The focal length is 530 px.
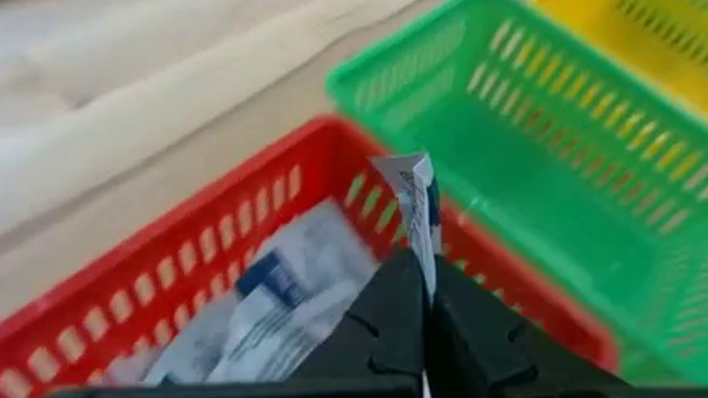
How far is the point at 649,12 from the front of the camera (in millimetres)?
330

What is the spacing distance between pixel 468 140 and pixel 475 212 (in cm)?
10.0

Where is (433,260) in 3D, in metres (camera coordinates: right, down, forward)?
(0.015, 0.011, 0.098)

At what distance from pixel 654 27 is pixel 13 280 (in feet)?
1.21

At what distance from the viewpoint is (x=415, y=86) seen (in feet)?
0.76

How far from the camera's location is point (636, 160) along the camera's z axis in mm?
229

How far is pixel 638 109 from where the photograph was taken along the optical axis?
0.715 feet

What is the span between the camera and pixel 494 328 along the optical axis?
0.237 feet

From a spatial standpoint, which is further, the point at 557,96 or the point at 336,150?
the point at 557,96

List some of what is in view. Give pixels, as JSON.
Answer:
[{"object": "small white packet", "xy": [410, 203]}]

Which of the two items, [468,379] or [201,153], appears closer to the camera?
[468,379]

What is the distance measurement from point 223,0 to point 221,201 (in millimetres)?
171

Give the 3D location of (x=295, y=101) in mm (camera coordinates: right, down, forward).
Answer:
(-27, -46, 251)

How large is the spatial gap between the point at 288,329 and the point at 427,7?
22.7 centimetres

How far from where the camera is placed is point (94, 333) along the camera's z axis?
0.14 meters

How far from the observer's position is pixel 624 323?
0.489 ft

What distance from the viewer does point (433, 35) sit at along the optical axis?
21.9 centimetres

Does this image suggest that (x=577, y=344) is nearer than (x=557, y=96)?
Yes
